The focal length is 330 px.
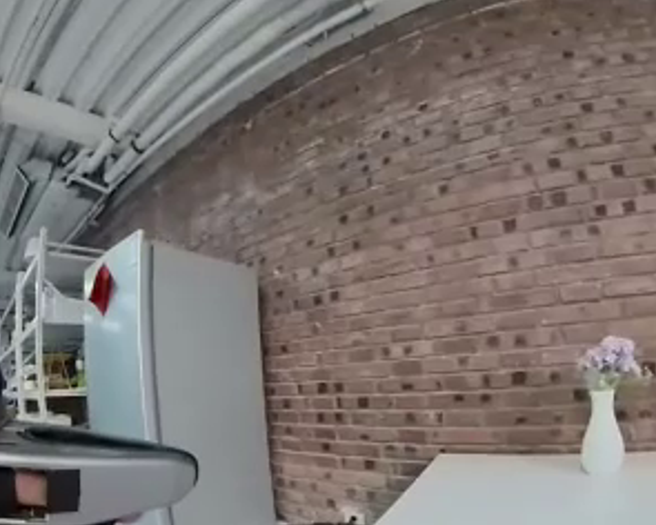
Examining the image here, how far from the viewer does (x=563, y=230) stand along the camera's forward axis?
0.903 metres

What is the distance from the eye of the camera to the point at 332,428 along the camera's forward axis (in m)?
1.168

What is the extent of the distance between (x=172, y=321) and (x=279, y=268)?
0.553 meters

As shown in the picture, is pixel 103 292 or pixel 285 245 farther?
pixel 285 245

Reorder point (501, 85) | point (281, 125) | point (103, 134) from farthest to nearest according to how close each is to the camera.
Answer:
point (103, 134) → point (281, 125) → point (501, 85)

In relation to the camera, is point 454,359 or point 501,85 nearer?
point 454,359

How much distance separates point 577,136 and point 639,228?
341mm

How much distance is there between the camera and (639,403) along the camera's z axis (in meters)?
0.662

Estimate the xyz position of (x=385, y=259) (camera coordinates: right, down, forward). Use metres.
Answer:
(0.204, -0.015, 1.209)

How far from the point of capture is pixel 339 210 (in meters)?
1.368

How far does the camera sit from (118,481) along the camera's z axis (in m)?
0.108

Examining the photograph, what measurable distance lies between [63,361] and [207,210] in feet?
4.333

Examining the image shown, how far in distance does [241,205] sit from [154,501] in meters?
1.684

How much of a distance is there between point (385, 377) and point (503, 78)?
3.740 feet

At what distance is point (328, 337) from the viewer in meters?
1.270

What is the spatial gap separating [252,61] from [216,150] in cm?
53.4

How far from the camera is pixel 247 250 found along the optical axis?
162.3cm

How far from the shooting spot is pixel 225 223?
1759 mm

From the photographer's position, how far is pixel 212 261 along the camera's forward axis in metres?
1.266

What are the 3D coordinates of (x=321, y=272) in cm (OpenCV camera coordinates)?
(-2.7, 3.8, 135.3)

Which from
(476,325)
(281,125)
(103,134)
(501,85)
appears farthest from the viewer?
(103,134)

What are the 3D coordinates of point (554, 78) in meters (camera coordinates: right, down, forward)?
(0.740, -0.667, 1.011)

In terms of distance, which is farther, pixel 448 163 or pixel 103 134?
pixel 103 134
